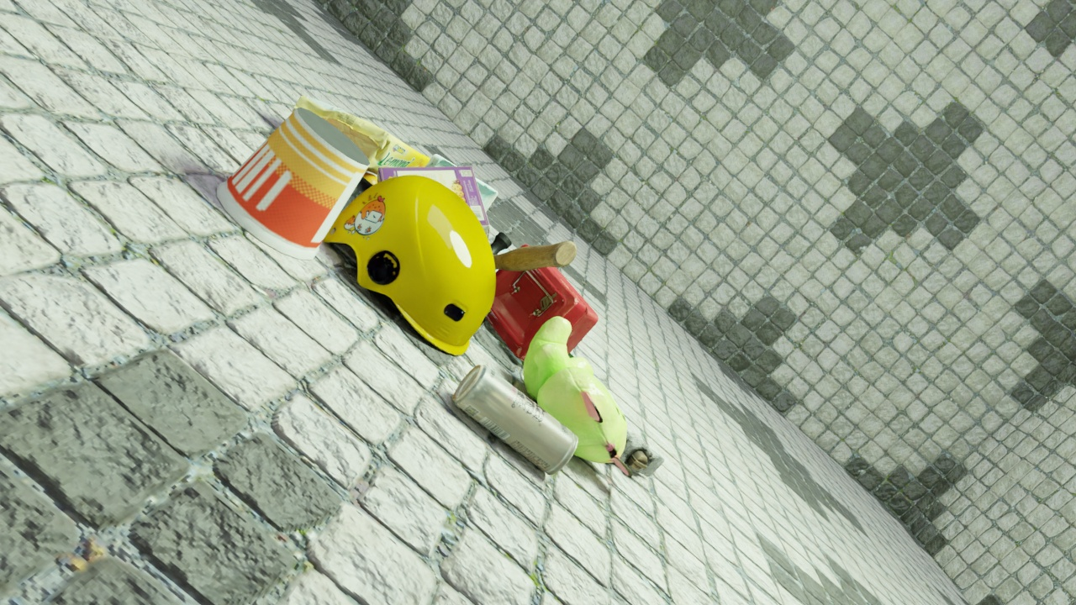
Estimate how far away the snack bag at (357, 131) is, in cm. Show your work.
Endpoints: (301, 96), (418, 166)
Actual span ≈ 22.1 cm
Apparent span = sqrt((418 - 301)^2 + (166 - 96)^2) = 136 px
Focal length ≈ 770 px
Depth = focal length * actual span / apparent span = 770 * 22.1 / 136 = 125.1 cm
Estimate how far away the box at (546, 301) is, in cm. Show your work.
Endpoints: (487, 318), (598, 317)
Actual span ≈ 16.5 cm
Apparent span = sqrt((598 - 487)^2 + (318 - 317)^2) = 111 px
Depth = focal length * actual span / apparent span = 770 * 16.5 / 111 = 114.5 cm
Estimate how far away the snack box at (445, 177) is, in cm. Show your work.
Endpoints: (378, 169), (489, 223)
Actual span ≈ 18.2 cm
Apparent span = sqrt((489 - 378)^2 + (223 - 169)^2) = 123 px
Depth = focal length * actual span / apparent span = 770 * 18.2 / 123 = 113.9 cm
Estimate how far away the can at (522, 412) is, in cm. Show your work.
Endpoints: (462, 379), (570, 460)
Actual span ≈ 14.4 cm
Apparent span = sqrt((570 - 462)^2 + (460 - 379)^2) = 135 px
Depth = focal length * actual span / apparent span = 770 * 14.4 / 135 = 82.1 cm
